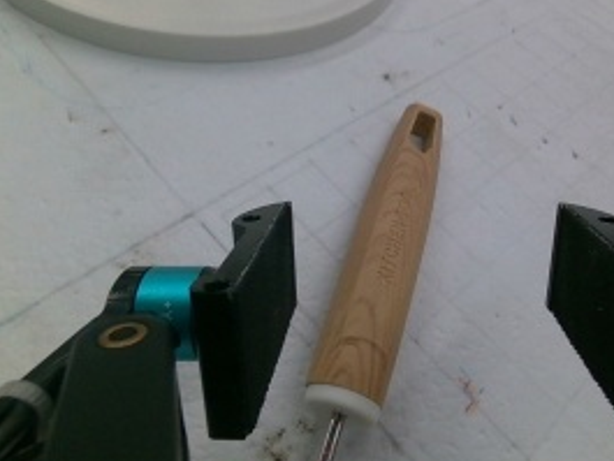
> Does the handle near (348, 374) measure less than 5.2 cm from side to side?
Yes.
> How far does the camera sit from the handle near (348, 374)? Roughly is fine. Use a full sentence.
From the viewpoint of this photo, the handle near (348, 374) is 13 cm away.
